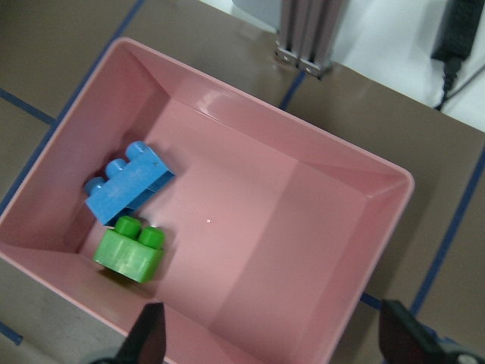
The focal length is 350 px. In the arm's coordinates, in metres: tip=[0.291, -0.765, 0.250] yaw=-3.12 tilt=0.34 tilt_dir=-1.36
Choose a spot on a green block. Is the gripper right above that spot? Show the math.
Green block: at (130, 254)
Where the gripper would land: (271, 285)
Offset right in the image ≈ -0.153 m
Offset up in the image ≈ 0.036 m
Image right, in the arm's axes = (cos(yaw), sin(yaw)) = (cos(-3.12), sin(-3.12)) = (-1.000, -0.022)
Image up, in the arm's axes = (-sin(yaw), cos(yaw)) = (0.022, -1.000)
Move = offset right · image right + offset up · image up = -0.153 · (-1.000, -0.022) + 0.036 · (0.022, -1.000) = (0.154, -0.033) m
Target = tip + move = (0.291, -0.765) + (0.154, -0.033) = (0.445, -0.798) m
Length of the move = √(0.154² + (-0.033)²) = 0.157 m
Lined up (within 0.02 m)? 0.157 ≥ 0.02, so no
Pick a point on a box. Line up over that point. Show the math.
Box: at (250, 122)
Where the gripper would land: (271, 285)
Offset right in the image ≈ -0.016 m
Offset up in the image ≈ 0.174 m
Image right, in the arm's axes = (cos(yaw), sin(yaw)) = (cos(-3.12), sin(-3.12)) = (-1.000, -0.022)
Image up, in the arm's axes = (-sin(yaw), cos(yaw)) = (0.022, -1.000)
Move = offset right · image right + offset up · image up = -0.016 · (-1.000, -0.022) + 0.174 · (0.022, -1.000) = (0.020, -0.174) m
Target = tip + move = (0.291, -0.765) + (0.020, -0.174) = (0.311, -0.939) m
Length of the move = √(0.020² + (-0.174)²) = 0.175 m
Lined up to begin with (within 0.02 m)? 0.175 ≥ 0.02, so no
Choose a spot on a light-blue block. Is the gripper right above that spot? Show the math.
Light-blue block: at (125, 186)
Where the gripper would land: (271, 285)
Offset right in the image ≈ -0.161 m
Offset up in the image ≈ 0.111 m
Image right, in the arm's axes = (cos(yaw), sin(yaw)) = (cos(-3.12), sin(-3.12)) = (-1.000, -0.022)
Image up, in the arm's axes = (-sin(yaw), cos(yaw)) = (0.022, -1.000)
Move = offset right · image right + offset up · image up = -0.161 · (-1.000, -0.022) + 0.111 · (0.022, -1.000) = (0.163, -0.107) m
Target = tip + move = (0.291, -0.765) + (0.163, -0.107) = (0.454, -0.872) m
Length of the move = √(0.163² + (-0.107)²) = 0.195 m
Lined up (within 0.02 m)? 0.195 ≥ 0.02, so no
